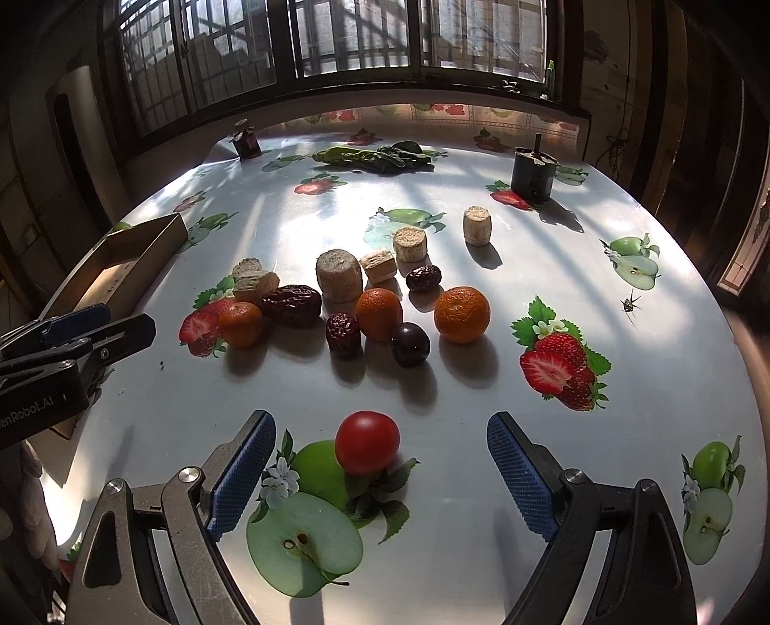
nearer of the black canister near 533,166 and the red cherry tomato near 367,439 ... red cherry tomato
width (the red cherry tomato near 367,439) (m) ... 0.03
